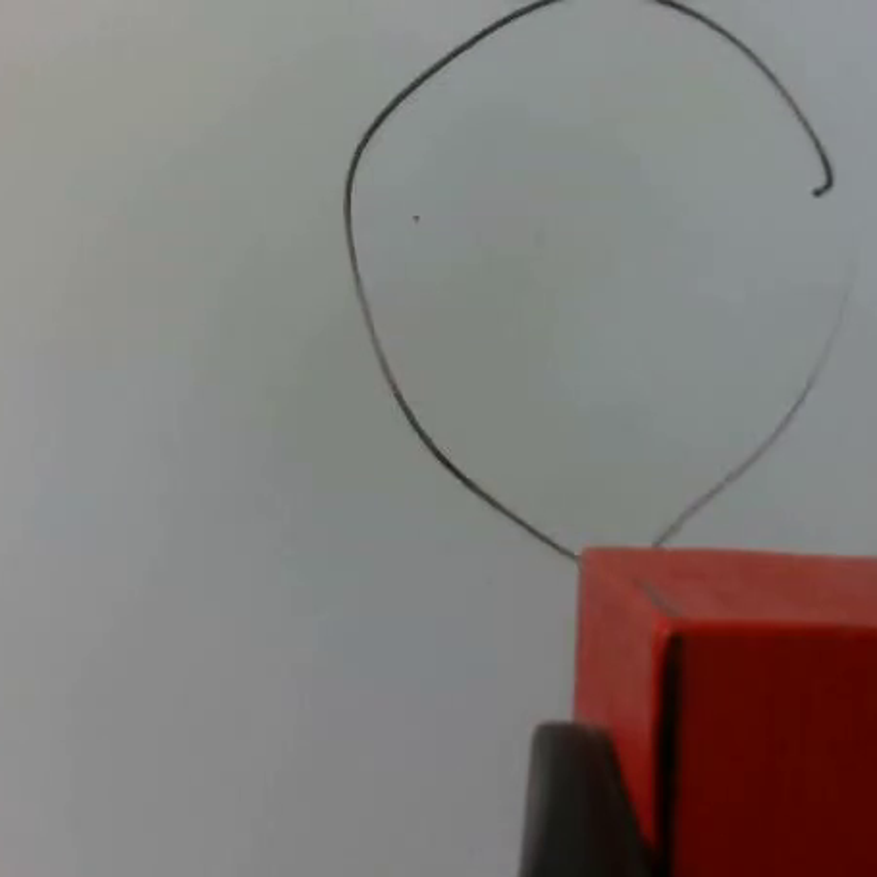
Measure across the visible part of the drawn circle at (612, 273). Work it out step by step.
True size: about 11.1 cm
Edge pixels: (430, 67), (766, 447)
Size in pixels = sqrt((766 - 430)^2 + (447 - 67)^2) = 507 px
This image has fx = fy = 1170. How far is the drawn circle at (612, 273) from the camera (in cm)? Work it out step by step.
Distance = focal length * true size / size in pixels = 1170 * 11.1 / 507 = 25.6 cm
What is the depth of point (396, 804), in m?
0.245
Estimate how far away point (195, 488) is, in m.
0.253
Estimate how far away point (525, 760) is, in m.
0.246
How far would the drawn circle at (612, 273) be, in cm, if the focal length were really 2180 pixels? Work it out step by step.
Distance = focal length * true size / size in pixels = 2180 * 11.1 / 507 = 47.7 cm
